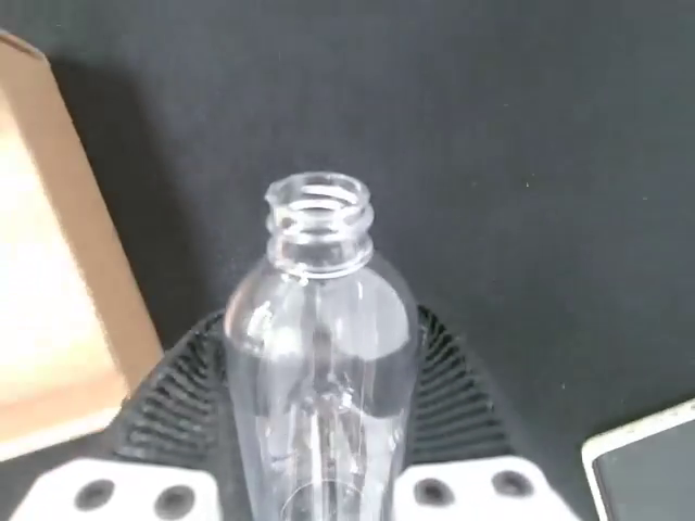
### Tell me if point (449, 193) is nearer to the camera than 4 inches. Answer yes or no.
No.

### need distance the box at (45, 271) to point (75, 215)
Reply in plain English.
1.9 inches

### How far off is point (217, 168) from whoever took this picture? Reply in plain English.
8.8 inches.

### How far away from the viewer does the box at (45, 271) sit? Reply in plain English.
Looks like 8.7 inches.

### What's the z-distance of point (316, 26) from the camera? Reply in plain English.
Looks like 8.5 inches.

